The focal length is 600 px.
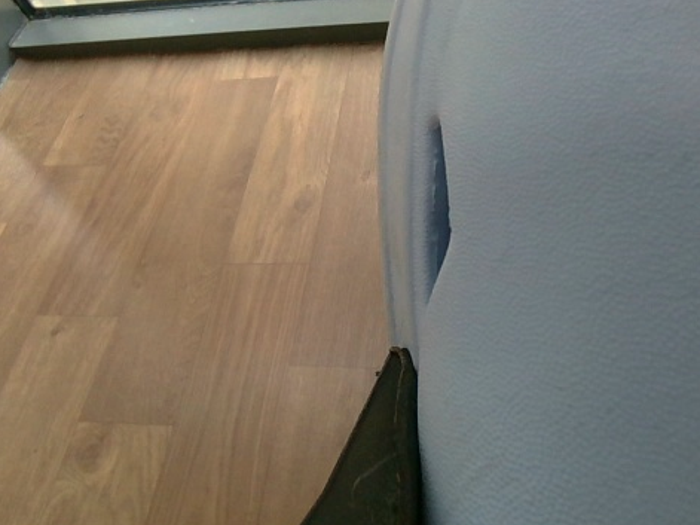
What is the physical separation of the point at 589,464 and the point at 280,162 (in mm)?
795

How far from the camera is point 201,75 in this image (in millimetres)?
990

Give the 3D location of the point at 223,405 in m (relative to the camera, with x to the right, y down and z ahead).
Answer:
(-0.131, 0.148, 0.630)

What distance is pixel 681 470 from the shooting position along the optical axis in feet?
0.204

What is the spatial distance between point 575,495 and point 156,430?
2.061ft

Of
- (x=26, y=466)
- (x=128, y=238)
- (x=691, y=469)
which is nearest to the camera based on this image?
(x=691, y=469)

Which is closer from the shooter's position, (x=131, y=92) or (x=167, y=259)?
(x=167, y=259)

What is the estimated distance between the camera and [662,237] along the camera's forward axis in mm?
64

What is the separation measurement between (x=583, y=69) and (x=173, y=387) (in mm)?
650

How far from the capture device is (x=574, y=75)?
67mm

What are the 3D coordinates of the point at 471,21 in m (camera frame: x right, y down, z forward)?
(0.017, -0.033, 0.079)

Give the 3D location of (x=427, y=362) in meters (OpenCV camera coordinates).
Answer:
(0.010, 0.013, 0.079)

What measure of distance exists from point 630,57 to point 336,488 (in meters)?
0.059

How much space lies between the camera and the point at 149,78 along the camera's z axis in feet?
3.322

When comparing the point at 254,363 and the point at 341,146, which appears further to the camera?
the point at 341,146

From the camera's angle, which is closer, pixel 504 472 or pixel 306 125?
pixel 504 472

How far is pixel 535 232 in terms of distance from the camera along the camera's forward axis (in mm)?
68

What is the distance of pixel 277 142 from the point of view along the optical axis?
858mm

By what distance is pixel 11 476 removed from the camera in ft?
2.094

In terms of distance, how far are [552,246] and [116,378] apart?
27.16 inches

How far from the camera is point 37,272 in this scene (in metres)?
0.803

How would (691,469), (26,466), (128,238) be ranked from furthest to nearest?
(128,238)
(26,466)
(691,469)
